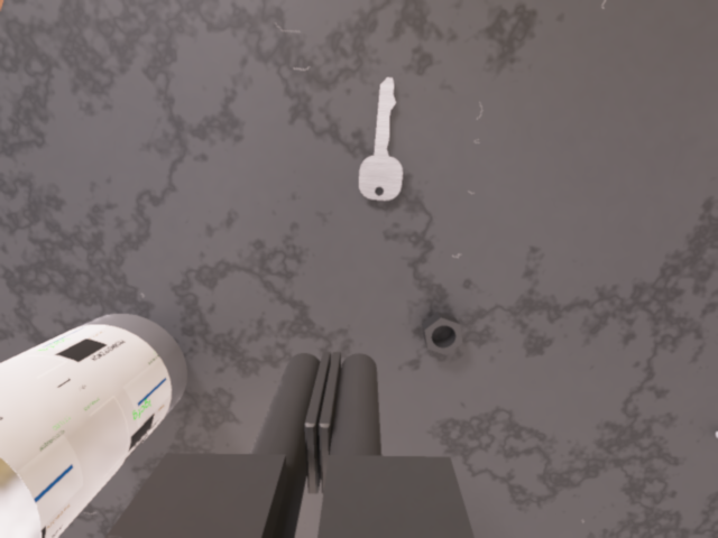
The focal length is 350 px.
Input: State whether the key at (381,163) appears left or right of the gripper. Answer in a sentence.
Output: For alignment with the key at (381,163), the direction of travel is right.
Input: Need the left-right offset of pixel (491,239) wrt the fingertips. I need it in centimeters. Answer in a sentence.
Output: The sideways correction needed to align the end effector with pixel (491,239) is 6.6 centimeters to the right.
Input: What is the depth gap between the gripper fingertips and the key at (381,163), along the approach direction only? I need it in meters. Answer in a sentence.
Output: To be level with the key at (381,163), the gripper must still advance 0.063 meters.
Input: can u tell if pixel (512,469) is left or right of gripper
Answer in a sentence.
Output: Aligning the TCP with pixel (512,469) requires a shift to the right.
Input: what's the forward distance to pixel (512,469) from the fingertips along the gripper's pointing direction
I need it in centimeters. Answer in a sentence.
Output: For the fingertips to be even with pixel (512,469), the arm must advance 6.0 centimeters.
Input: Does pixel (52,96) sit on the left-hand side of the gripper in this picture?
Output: yes
